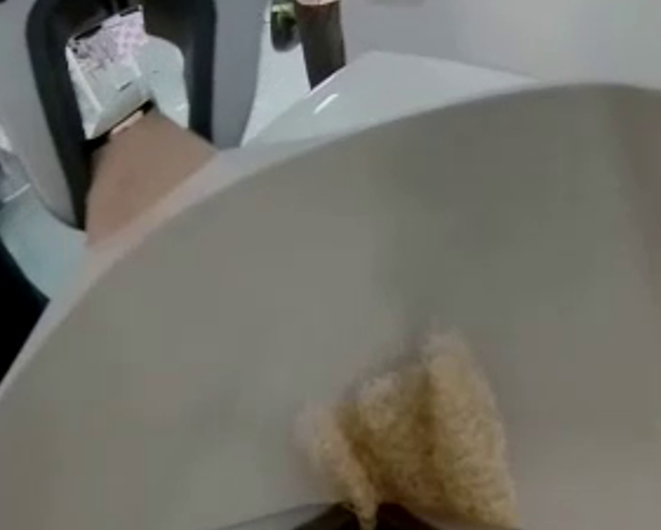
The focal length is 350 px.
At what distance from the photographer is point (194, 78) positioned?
0.420 feet

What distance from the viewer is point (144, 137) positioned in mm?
116

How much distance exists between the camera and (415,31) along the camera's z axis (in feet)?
0.882

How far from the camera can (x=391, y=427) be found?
4.17 inches

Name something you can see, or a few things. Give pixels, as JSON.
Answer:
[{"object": "yellow scrubbing sponge", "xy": [426, 422]}]

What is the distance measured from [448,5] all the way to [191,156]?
0.246m

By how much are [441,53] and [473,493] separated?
306 mm

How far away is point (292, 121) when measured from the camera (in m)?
0.185

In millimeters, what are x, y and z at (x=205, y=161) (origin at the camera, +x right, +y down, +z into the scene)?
(-40, -33, 112)

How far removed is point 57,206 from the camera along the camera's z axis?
0.333ft

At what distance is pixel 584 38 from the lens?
0.193m

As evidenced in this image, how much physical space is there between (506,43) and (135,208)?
0.885 feet

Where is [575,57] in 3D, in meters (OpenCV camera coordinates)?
(0.166, -0.153, 0.205)

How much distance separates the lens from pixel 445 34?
25.4 cm
